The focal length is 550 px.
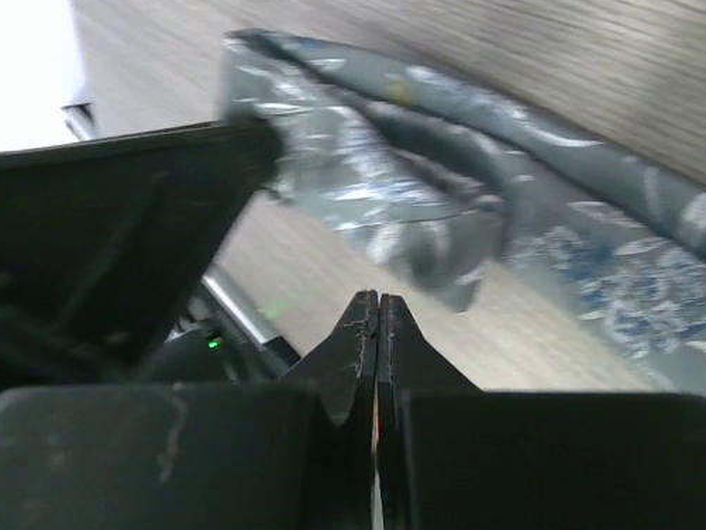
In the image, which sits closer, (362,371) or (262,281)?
(362,371)

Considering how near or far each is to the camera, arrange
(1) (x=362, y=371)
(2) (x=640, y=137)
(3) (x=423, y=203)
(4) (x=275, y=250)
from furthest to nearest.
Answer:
(4) (x=275, y=250) → (3) (x=423, y=203) → (2) (x=640, y=137) → (1) (x=362, y=371)

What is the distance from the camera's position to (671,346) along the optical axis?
11.1 centimetres

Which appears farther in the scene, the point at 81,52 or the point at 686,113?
the point at 81,52

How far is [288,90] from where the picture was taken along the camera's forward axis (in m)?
0.157

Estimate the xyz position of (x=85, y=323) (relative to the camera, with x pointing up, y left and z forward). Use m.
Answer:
(-0.015, 0.067, 0.144)

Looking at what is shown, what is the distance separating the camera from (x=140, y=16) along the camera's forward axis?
1.007 feet

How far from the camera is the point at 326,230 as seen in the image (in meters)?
0.236

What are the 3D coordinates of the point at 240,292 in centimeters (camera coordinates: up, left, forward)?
(-1.6, 6.8, 34.0)

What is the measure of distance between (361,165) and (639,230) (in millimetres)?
73

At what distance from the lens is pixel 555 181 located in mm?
129

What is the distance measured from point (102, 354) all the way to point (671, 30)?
148mm

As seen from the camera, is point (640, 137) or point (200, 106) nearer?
point (640, 137)

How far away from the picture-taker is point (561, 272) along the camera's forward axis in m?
0.125

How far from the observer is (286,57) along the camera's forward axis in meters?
0.159

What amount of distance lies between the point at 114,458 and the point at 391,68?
138 millimetres

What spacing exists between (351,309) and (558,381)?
0.074 meters

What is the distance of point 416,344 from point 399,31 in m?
0.101

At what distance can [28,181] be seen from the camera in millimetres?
137

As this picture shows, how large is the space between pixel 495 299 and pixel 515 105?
6.2 centimetres

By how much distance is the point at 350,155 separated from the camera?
6.05 inches

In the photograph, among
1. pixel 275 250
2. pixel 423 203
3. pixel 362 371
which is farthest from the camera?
pixel 275 250

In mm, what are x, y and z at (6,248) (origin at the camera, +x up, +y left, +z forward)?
(4, 82, 135)
